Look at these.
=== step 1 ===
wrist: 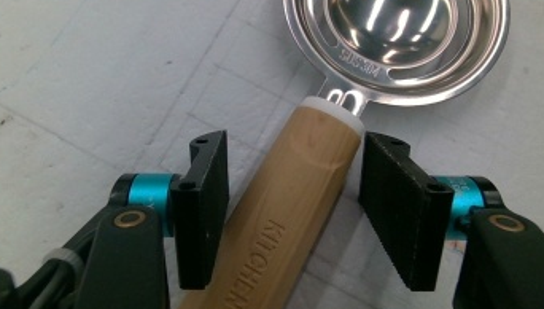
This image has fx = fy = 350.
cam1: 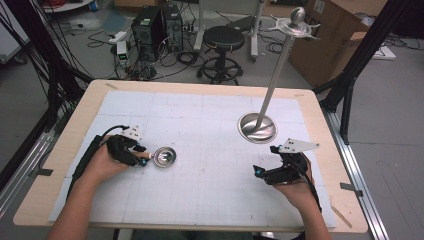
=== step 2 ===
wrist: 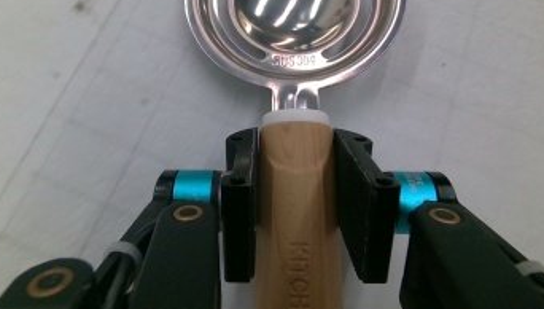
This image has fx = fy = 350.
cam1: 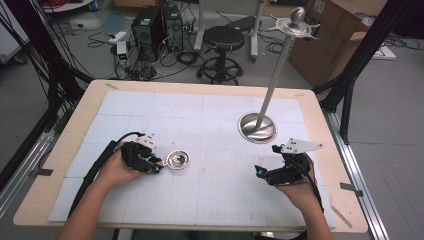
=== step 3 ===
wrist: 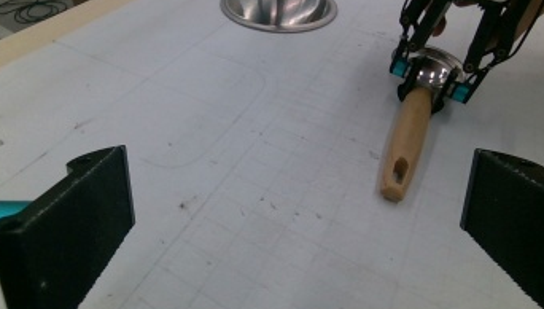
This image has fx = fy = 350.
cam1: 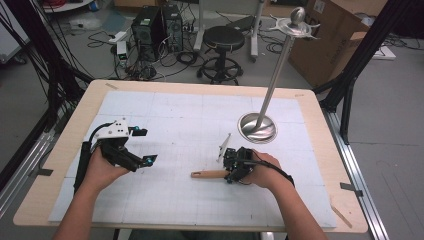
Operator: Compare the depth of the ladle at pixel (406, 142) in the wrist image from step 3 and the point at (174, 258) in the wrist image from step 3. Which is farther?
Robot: the ladle at pixel (406, 142) in the wrist image from step 3
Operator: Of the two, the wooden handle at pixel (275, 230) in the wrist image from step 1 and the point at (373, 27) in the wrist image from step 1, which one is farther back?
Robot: the point at (373, 27) in the wrist image from step 1
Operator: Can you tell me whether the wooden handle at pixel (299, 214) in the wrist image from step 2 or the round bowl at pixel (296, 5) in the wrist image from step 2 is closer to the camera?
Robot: the wooden handle
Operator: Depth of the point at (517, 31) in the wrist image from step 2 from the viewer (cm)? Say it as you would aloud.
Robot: fourteen centimetres
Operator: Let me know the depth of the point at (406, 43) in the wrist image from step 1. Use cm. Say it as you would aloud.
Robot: twelve centimetres
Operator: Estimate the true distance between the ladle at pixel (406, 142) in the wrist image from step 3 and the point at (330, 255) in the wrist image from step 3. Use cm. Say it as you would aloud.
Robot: eleven centimetres
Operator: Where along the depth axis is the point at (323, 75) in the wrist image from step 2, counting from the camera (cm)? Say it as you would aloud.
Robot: ten centimetres
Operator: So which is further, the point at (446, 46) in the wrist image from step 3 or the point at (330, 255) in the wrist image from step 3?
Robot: the point at (446, 46) in the wrist image from step 3
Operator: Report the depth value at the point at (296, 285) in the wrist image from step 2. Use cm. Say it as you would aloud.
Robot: eight centimetres
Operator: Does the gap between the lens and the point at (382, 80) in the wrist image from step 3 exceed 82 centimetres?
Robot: no
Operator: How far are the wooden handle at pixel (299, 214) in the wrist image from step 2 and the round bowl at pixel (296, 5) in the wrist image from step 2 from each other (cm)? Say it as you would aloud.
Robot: seven centimetres
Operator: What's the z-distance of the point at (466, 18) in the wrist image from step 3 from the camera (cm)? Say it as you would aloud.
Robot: forty-five centimetres
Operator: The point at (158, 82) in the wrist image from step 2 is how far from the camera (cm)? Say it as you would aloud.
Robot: twelve centimetres
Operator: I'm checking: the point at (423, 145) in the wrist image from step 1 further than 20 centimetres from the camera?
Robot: no
